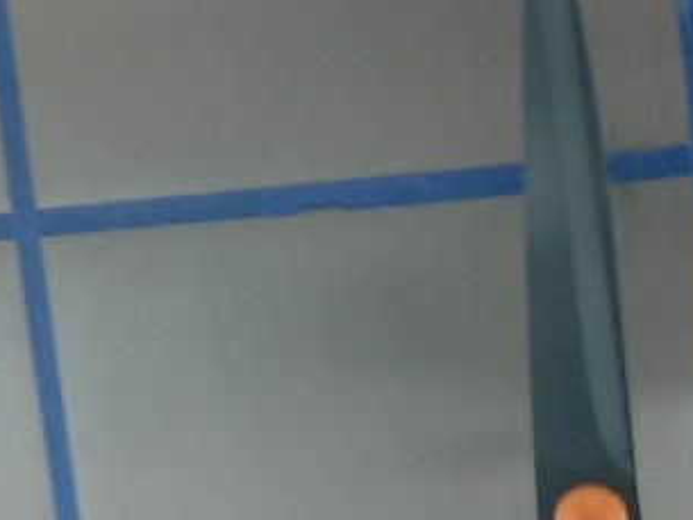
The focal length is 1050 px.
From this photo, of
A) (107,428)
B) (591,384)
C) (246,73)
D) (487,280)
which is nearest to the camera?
(591,384)

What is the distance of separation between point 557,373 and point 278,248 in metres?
0.222

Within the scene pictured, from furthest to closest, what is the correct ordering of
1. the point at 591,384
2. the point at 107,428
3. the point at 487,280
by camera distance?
the point at 107,428
the point at 487,280
the point at 591,384

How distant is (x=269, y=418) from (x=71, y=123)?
12.4 cm

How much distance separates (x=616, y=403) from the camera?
0.478 ft

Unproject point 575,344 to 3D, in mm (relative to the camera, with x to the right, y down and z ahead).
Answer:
(33, 12, 148)

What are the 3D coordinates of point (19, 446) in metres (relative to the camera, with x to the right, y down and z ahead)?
(-0.119, 0.069, 0.405)

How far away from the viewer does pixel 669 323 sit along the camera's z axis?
320 millimetres

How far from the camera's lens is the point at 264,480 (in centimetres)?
37.2

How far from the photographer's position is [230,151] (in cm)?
36.8

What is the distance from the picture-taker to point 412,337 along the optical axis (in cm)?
35.0

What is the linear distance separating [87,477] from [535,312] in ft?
0.916

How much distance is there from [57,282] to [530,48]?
0.260 meters

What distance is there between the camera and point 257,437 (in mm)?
371

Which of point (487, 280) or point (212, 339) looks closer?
point (487, 280)

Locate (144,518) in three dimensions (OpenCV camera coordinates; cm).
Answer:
(-7.2, 9.3, 38.9)

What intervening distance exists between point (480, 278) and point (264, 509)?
113 mm

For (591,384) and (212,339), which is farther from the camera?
(212,339)

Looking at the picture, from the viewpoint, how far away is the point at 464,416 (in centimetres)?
34.5

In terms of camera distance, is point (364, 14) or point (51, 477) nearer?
point (364, 14)

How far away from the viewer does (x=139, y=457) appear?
1.272 feet

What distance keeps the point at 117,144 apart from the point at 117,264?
0.137 feet

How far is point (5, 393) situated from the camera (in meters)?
0.405
